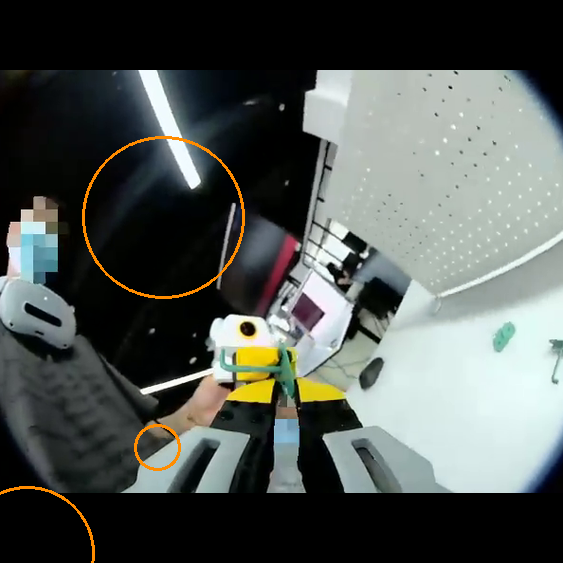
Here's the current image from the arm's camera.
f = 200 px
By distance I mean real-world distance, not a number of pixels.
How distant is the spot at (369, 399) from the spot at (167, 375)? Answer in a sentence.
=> I'd say 486 centimetres.
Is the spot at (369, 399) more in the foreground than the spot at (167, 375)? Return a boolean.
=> true
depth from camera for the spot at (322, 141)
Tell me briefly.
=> 303 centimetres or so.
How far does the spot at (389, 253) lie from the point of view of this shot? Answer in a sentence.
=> I'd estimate 42 centimetres.
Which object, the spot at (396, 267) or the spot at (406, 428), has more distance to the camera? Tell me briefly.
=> Looks like the spot at (396, 267).
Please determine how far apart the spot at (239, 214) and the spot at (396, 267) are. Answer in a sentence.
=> That's roughly 207 centimetres.
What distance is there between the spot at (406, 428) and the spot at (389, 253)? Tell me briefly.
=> About 37 centimetres, straight-line.
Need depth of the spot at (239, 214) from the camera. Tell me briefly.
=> Estimated at 80 centimetres.
